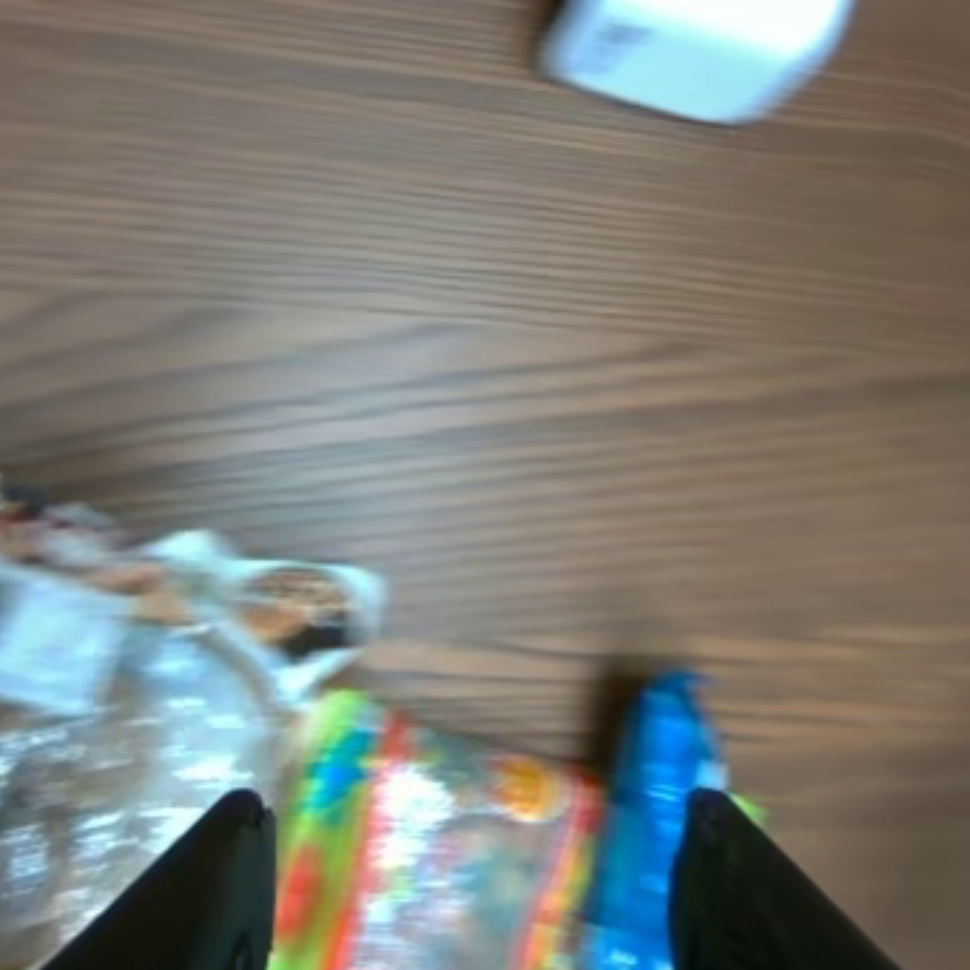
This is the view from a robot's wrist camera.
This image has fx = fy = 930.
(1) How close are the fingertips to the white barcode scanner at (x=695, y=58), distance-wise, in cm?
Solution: Roughly 32.4 cm.
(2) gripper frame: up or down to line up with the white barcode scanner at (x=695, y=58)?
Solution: Up.
